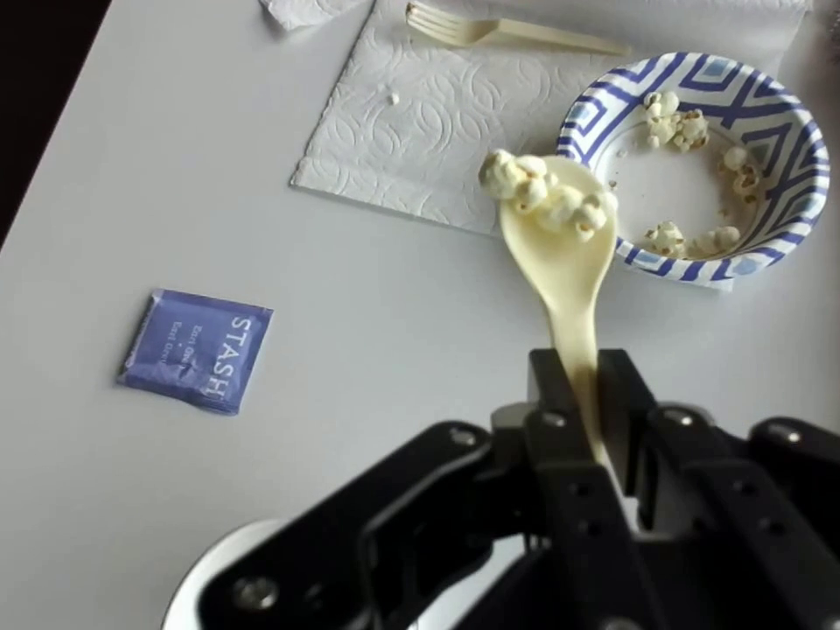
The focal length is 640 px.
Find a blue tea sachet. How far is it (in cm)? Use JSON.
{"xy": [194, 349], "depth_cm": 37.1}
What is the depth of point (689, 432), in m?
0.12
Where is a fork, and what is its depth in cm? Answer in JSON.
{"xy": [549, 36], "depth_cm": 43.1}
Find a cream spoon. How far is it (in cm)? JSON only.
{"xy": [571, 271], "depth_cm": 17.6}
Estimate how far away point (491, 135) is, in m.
0.41
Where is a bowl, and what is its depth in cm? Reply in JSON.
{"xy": [811, 176], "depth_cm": 34.9}
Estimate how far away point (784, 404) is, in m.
0.34
